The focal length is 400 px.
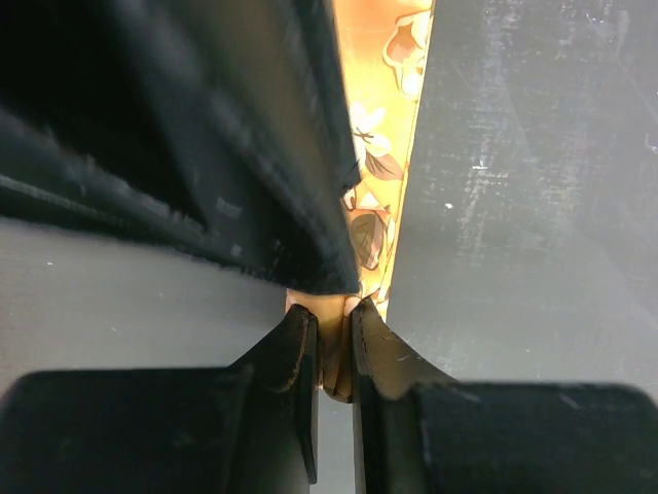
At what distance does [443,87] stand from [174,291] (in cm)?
12.6

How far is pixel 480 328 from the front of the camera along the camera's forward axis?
0.499 feet

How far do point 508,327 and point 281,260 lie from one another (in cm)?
10.9

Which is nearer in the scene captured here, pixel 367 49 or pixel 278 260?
pixel 278 260

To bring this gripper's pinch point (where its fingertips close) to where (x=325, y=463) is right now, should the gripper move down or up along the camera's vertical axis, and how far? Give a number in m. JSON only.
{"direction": "down", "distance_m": 0.076}

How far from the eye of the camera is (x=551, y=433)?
0.103 ft

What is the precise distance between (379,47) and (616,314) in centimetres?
12.6

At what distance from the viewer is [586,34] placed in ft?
0.406

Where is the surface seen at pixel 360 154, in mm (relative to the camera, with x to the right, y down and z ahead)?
(9, -30, 132)

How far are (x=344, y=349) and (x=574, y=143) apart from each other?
3.98 inches

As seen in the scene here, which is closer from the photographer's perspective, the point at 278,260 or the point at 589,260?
the point at 278,260

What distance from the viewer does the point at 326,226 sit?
70 millimetres

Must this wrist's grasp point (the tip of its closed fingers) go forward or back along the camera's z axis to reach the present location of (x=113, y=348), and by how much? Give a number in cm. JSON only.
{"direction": "forward", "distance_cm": 2.3}

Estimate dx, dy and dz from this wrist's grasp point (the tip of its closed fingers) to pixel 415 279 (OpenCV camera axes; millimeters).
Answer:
(29, -7, 1)

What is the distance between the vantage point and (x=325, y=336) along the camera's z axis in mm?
118

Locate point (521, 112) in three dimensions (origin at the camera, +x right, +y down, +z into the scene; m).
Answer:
(0.062, -0.045, 0.132)

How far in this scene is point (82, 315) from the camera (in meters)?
0.170

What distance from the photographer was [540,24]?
0.124m

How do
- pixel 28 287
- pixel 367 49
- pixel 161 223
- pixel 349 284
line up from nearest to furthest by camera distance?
pixel 161 223
pixel 349 284
pixel 367 49
pixel 28 287

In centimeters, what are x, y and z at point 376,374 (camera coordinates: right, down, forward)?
(0.8, 2.4, 7.6)

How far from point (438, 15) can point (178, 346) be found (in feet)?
0.516

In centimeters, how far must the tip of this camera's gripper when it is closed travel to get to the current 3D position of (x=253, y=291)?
3.4

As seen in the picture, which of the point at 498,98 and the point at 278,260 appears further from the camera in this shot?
the point at 498,98

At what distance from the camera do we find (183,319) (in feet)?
0.539

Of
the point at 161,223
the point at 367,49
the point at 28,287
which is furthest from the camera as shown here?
the point at 28,287

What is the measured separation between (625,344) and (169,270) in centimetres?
17.6

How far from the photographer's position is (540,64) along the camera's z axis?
0.127 metres
